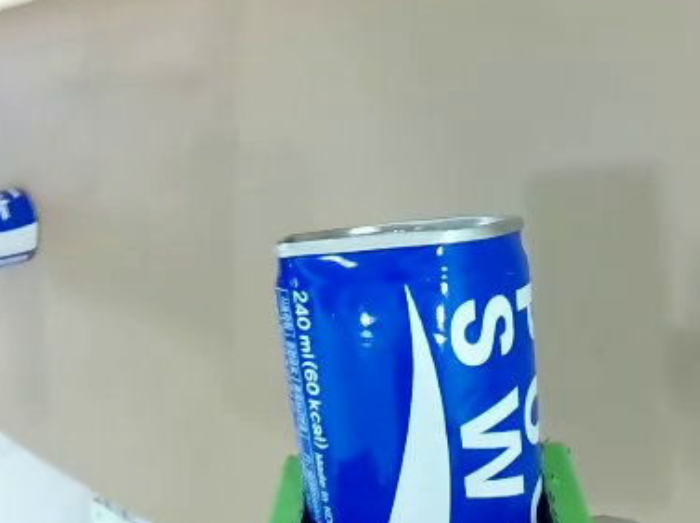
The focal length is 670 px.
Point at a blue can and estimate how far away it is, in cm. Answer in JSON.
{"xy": [407, 323], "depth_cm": 11.1}
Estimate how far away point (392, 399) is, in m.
0.11
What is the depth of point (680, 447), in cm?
25.4
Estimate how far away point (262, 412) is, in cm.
33.8
